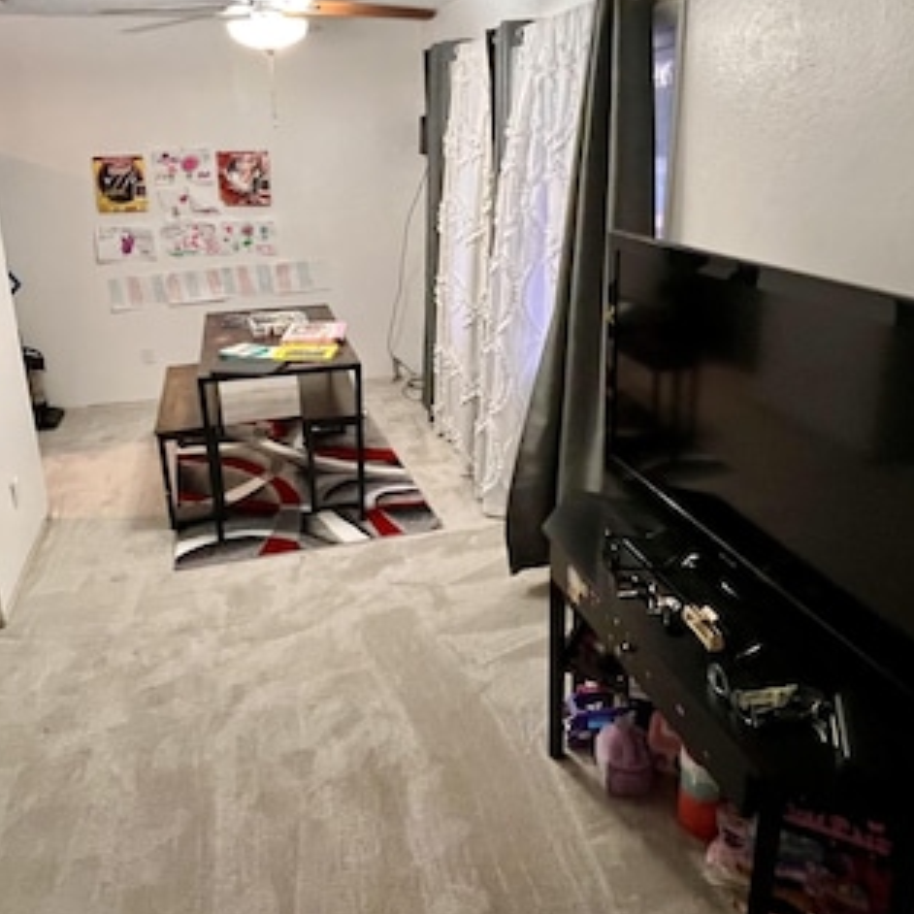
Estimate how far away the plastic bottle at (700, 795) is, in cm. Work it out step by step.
Edges: (686, 748), (707, 843)
True size: about 22.5 cm
Size in the image = sqrt((707 - 686)^2 + (843 - 748)^2) = 97 px
Focal length: about 770 px
Depth = focal length * true size / size in the image = 770 * 22.5 / 97 = 178.6 cm
